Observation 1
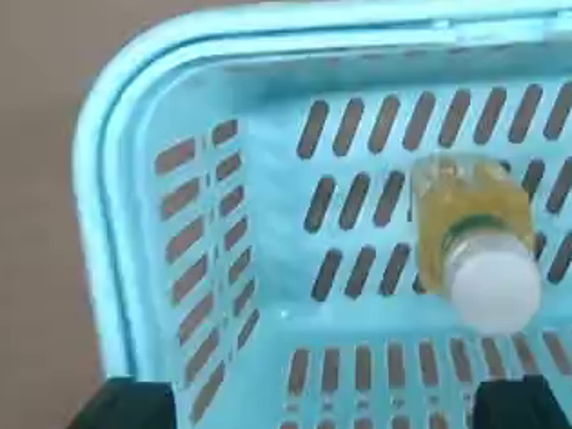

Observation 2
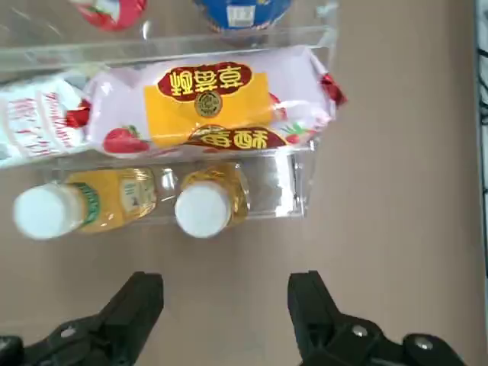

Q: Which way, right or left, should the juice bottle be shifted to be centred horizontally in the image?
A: Right.
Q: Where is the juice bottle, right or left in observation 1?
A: Right.
